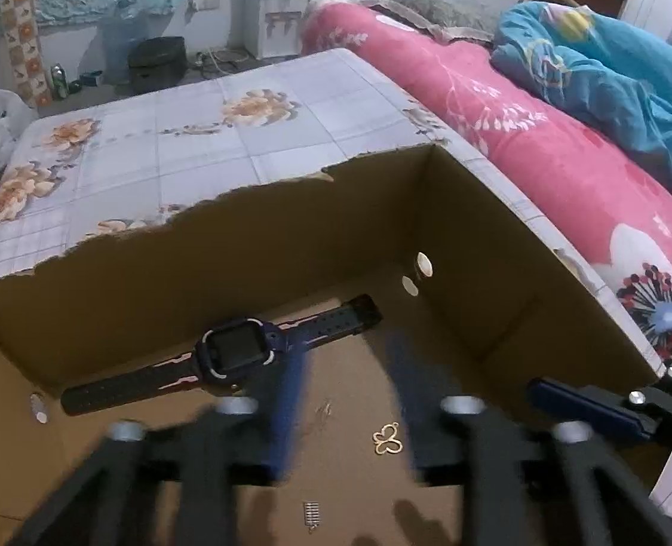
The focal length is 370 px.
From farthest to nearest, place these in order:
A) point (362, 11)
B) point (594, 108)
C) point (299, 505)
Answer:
point (362, 11) → point (594, 108) → point (299, 505)

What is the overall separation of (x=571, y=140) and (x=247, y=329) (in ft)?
1.623

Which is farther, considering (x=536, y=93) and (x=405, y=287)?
(x=536, y=93)

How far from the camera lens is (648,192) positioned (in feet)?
1.256

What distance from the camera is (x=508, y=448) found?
6.5 centimetres

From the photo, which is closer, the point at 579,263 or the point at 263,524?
the point at 263,524

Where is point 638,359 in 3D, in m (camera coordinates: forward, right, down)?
(0.125, 0.141, 0.044)

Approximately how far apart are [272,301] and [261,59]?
177.6 centimetres

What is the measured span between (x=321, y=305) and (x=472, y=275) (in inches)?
4.14

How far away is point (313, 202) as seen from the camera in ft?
0.642

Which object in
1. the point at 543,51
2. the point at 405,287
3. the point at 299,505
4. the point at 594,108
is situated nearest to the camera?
the point at 299,505

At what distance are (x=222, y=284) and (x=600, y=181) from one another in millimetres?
441

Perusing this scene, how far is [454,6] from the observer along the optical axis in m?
0.612

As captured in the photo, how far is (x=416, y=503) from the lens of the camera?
0.182 metres

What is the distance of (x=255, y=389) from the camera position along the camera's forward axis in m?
0.090

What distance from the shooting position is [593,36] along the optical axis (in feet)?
1.588

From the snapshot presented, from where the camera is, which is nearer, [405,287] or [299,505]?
[299,505]

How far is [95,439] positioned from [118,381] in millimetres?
44

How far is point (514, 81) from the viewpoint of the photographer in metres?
0.544

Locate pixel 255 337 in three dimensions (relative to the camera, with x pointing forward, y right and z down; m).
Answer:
(0.224, -0.050, 0.041)

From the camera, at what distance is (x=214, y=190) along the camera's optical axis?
32.8cm

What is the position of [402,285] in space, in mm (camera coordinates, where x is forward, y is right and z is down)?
(277, 51, 10)

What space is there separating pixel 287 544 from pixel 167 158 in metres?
0.370
